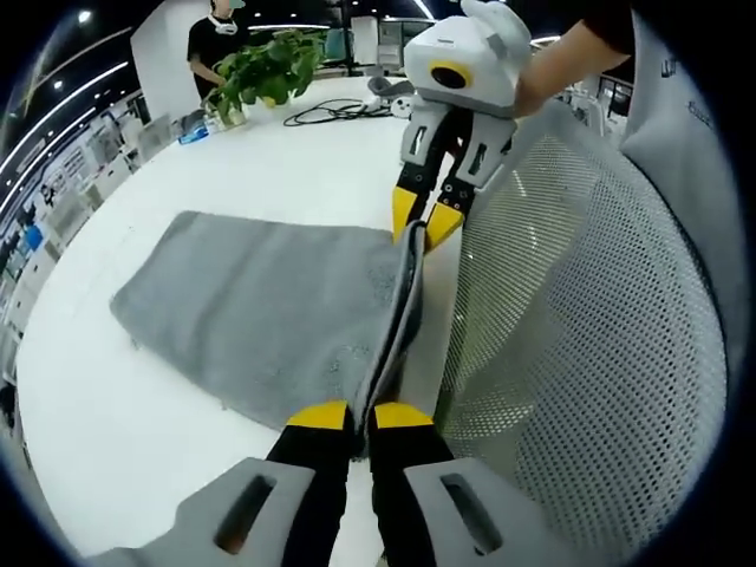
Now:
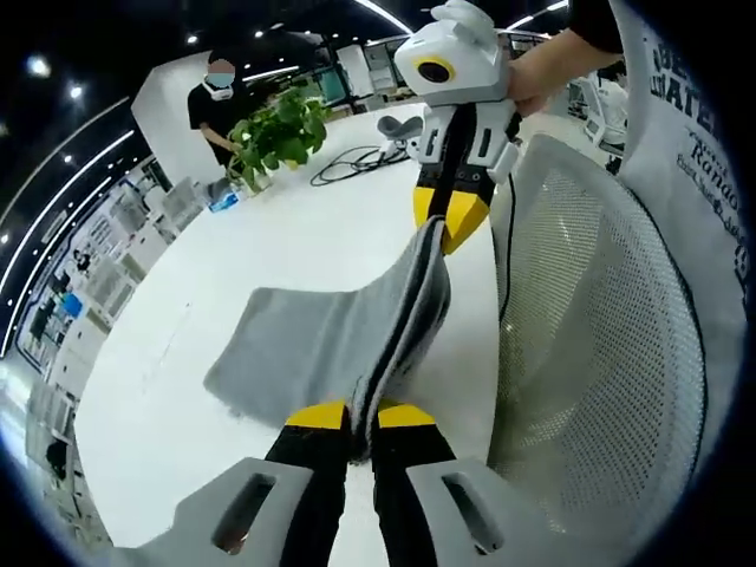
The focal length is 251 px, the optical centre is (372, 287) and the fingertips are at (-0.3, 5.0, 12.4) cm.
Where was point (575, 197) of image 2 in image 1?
[566, 163]
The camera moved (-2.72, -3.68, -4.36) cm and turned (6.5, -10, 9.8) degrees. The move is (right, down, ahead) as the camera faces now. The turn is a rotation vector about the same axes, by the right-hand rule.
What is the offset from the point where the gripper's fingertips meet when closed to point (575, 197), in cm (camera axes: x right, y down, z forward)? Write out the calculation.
Same point in image 1: (566, 163)
Lens distortion: too large to triangulate
Estimated depth ≈ 18.4 cm
Right of the camera ≈ 21.2 cm
Down from the camera ≈ -9.3 cm
From the fingertips = (right, down, depth) − fingertips = (21.2, -9.3, 18.4) − (-0.3, 5.0, 12.4) = (21.5, -14.3, 6.0) cm
Between the fingers? no
